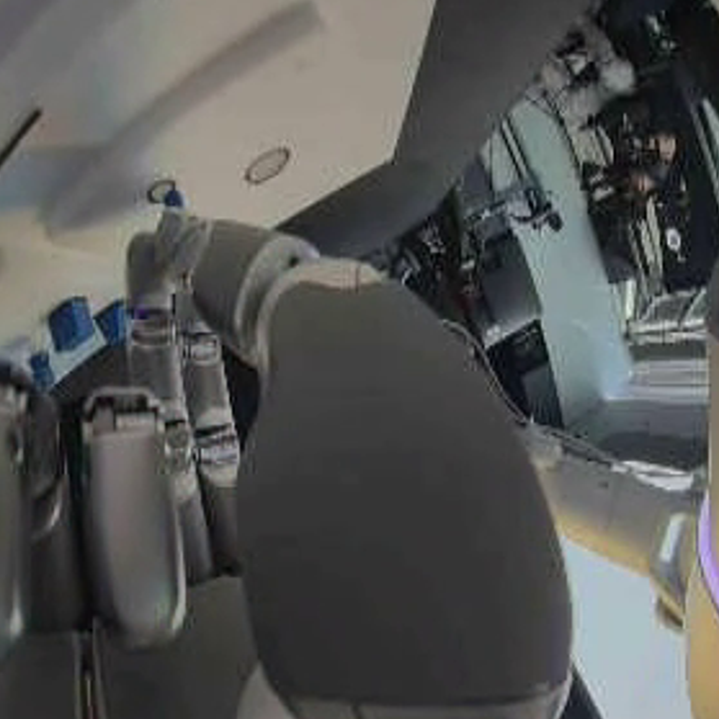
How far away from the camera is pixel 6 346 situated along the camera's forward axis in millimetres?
126

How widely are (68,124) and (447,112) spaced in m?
0.233

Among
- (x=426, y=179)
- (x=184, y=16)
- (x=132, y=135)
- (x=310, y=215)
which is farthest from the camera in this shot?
(x=426, y=179)

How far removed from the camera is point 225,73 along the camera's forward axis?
0.084 meters

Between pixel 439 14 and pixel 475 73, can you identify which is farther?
pixel 475 73

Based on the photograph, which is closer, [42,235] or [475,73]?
[42,235]

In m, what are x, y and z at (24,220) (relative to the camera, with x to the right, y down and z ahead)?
(-0.110, -0.040, 0.076)

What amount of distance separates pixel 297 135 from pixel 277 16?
6.4 centimetres

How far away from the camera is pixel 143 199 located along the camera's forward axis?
110mm

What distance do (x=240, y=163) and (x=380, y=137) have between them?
10.5 centimetres

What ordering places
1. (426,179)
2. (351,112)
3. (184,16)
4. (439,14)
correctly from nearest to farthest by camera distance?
(184,16) < (439,14) < (351,112) < (426,179)

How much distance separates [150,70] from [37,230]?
6.8 centimetres

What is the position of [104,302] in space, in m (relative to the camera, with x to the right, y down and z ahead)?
(-0.144, -0.028, 0.161)

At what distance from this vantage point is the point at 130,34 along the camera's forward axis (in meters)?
0.054

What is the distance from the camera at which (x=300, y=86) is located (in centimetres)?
11.4

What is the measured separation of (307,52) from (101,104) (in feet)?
0.223

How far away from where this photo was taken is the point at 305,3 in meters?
0.082

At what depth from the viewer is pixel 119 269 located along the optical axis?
0.480 feet

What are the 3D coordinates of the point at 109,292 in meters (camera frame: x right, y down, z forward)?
(-0.136, -0.031, 0.157)

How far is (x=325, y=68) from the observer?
0.115 meters

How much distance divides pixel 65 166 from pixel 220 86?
0.053 metres

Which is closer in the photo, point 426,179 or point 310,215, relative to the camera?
point 310,215

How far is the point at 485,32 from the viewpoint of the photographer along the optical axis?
149 mm
